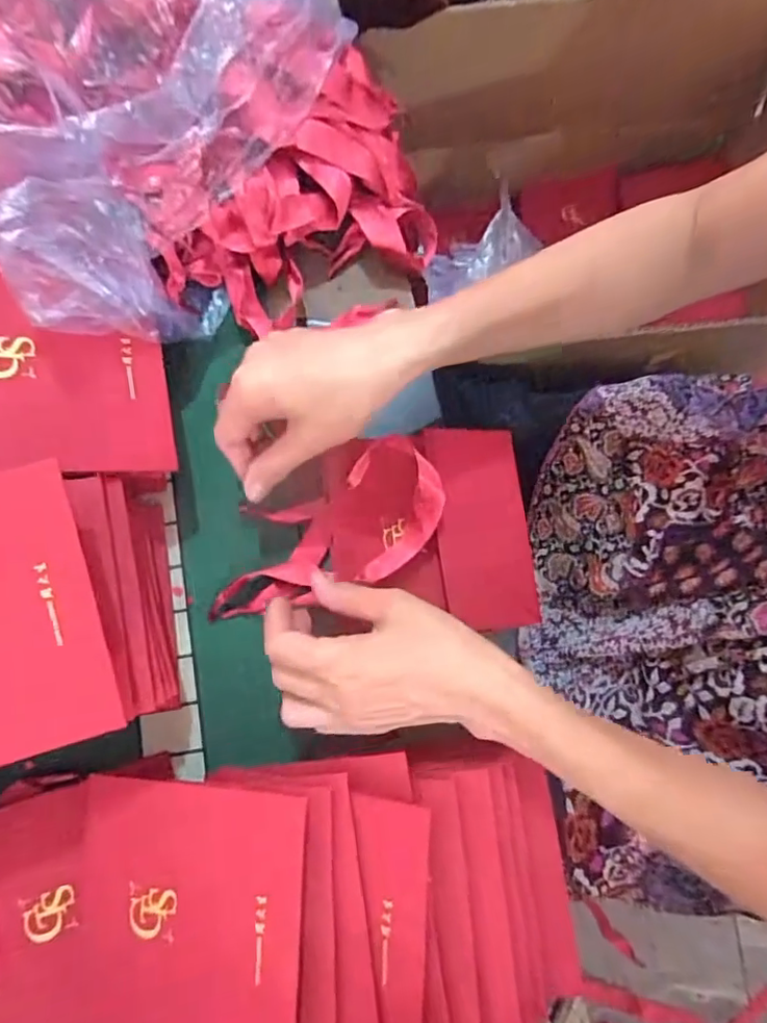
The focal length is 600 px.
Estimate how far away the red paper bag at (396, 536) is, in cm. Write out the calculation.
Edges: (216, 596), (540, 611)
Actual size: about 21.5 cm
Size in the image = sqrt((540 - 216)^2 + (611 - 596)^2) = 324 px
Distance = focal length * actual size / size in the image = 600 * 21.5 / 324 = 39.8 cm
